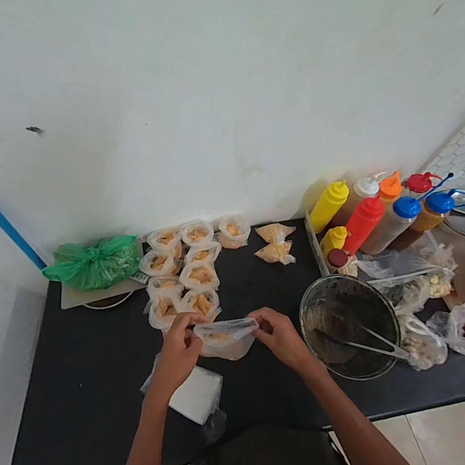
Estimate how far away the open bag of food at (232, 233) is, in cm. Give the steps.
Endpoints: (213, 226), (250, 226)
True size ≈ 12.5 cm
Size in the image = 250 − 213 = 37 px
Focal length ≈ 240 px
Distance = focal length × true size / size in the image = 240 × 12.5 / 37 = 81.1 cm
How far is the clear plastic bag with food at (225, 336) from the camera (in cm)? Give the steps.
Endpoints: (195, 333), (258, 325)
True size ≈ 12.8 cm
Size in the image = √((258 − 195)² + (333 − 325)²) = 64 px
Distance = focal length × true size / size in the image = 240 × 12.8 / 64 = 48.0 cm
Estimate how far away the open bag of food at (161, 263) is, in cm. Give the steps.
Endpoints: (140, 261), (179, 269)
True size ≈ 12.7 cm
Size in the image = √((179 − 140)² + (269 − 261)²) = 40 px
Distance = focal length × true size / size in the image = 240 × 12.7 / 40 = 76.2 cm
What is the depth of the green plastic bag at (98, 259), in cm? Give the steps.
Endpoints: (42, 272), (142, 256)
True size ≈ 28.6 cm
Size in the image = √((142 − 42)² + (272 − 256)²) = 101 px
Distance = focal length × true size / size in the image = 240 × 28.6 / 101 = 68.0 cm
